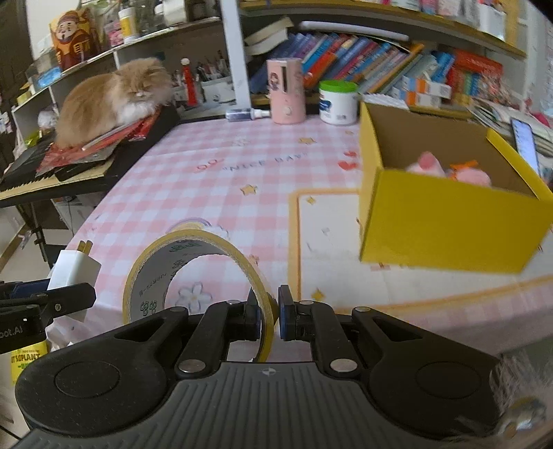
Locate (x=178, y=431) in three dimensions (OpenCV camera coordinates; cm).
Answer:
(-1.6, 3.7, 3.5)

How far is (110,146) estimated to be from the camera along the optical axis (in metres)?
0.503

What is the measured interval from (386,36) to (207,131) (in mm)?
587

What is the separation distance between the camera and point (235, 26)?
19.83 inches

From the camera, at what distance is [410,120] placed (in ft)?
1.098

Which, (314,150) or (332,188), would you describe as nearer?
(332,188)

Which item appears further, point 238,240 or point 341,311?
point 238,240

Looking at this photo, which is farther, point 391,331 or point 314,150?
point 314,150

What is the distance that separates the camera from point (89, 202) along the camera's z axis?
3.474 ft

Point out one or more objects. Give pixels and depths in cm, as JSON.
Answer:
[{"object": "pink plush toy", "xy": [475, 177], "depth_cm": 25.0}, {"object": "open yellow box", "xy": [446, 221], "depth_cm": 20.6}, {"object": "yellow tape roll", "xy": [194, 273], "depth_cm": 29.0}, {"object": "fluffy cat", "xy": [111, 100], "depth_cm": 55.2}]

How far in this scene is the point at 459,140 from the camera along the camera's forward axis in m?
0.323

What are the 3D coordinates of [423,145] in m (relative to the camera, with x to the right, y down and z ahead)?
(0.259, -0.139, 0.353)

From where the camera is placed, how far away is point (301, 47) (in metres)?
0.604

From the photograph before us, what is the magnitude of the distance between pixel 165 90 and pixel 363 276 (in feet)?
2.205

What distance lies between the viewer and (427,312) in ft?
0.718

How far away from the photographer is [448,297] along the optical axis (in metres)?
0.225

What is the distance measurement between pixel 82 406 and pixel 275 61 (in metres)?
0.636

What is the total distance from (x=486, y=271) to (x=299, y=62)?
0.563 m
